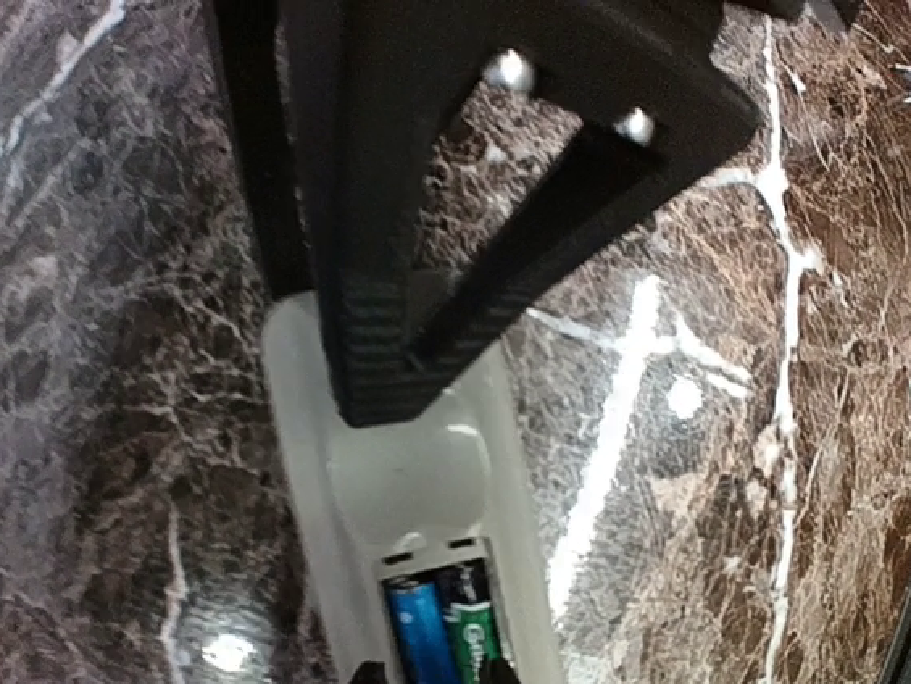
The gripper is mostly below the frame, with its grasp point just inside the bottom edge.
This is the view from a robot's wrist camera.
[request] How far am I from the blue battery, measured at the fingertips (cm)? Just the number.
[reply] 1.0
